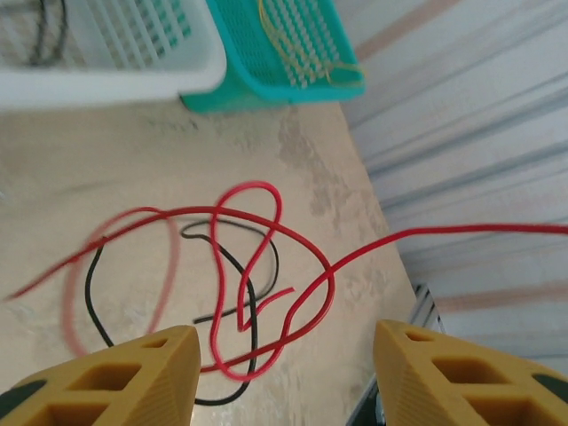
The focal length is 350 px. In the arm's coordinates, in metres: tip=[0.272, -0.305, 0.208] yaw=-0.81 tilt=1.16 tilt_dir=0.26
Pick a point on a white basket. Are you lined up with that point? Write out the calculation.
White basket: pixel (130, 49)
Going straight down, the gripper lands at: (46, 364)
Error right in the image ≈ -0.020 m (as if seen from straight overhead; perspective puts the point's pixel right of the landing spot)
Error up in the image ≈ 0.230 m
Image right, in the arm's axes = (cos(yaw), sin(yaw)) = (cos(-0.81), sin(-0.81)) = (0.689, -0.724)
Image up, in the arm's axes = (-sin(yaw), cos(yaw)) = (0.724, 0.689)
Move = error right × image right + error up × image up = -0.020 × (0.689, -0.724) + 0.230 × (0.724, 0.689) = (0.153, 0.173) m
New position = tip + move = (0.272, -0.305) + (0.153, 0.173) = (0.425, -0.132) m
Length of the move = √(0.153² + 0.173²) = 0.231 m
Lined up (within 0.02 m)? 0.231 ≥ 0.02, so no
